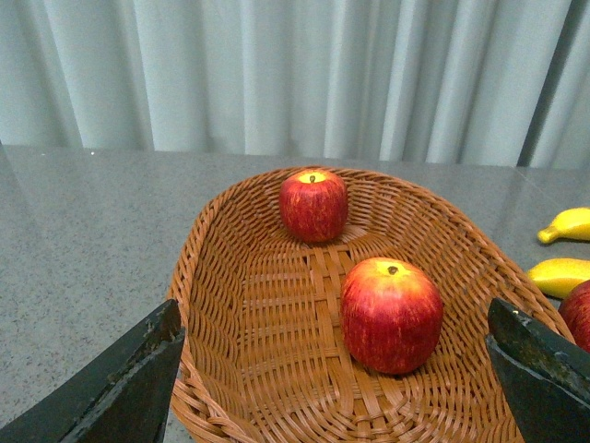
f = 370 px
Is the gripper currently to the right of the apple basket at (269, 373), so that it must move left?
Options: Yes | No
Yes
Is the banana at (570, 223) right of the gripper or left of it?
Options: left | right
right
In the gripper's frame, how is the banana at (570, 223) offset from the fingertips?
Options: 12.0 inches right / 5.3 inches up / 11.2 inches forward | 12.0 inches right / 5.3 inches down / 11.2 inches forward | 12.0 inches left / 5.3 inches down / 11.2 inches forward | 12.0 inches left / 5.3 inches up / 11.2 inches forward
12.0 inches right / 5.3 inches down / 11.2 inches forward
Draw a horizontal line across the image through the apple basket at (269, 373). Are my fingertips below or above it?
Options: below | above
above
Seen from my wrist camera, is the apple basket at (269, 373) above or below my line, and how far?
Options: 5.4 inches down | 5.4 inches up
5.4 inches down
